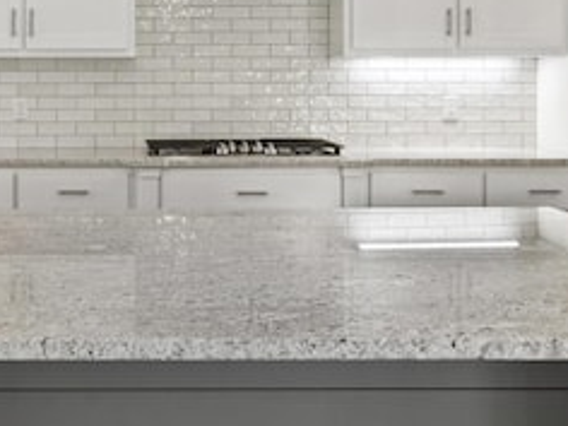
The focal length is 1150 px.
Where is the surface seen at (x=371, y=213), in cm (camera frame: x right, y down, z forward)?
(21, 0, 285)

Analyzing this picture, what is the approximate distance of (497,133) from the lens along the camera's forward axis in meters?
5.31

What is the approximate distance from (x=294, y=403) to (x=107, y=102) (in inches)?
131

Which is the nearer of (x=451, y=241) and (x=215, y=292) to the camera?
(x=215, y=292)

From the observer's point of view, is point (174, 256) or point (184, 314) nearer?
point (184, 314)

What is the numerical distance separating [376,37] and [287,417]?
3.04 meters

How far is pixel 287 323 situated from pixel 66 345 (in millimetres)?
289

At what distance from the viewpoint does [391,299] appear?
1685 mm

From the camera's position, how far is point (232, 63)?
5161 mm

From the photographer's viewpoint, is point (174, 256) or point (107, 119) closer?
point (174, 256)

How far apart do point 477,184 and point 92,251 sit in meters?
2.76

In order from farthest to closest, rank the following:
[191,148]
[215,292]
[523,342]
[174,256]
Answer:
1. [191,148]
2. [174,256]
3. [215,292]
4. [523,342]

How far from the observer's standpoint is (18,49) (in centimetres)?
468

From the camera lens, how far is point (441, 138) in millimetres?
5273

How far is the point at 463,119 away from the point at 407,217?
263cm

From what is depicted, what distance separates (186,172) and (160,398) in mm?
2569

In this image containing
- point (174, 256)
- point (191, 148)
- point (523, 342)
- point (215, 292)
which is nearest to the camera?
point (523, 342)

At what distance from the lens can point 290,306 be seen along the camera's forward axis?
5.32 ft

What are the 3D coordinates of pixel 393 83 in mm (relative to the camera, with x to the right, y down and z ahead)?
(490, -587, 5236)

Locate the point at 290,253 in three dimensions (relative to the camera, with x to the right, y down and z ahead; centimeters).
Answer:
(1, 7, 213)

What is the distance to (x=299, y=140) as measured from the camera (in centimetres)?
499

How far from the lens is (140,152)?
5020mm

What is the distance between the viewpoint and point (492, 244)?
7.48ft
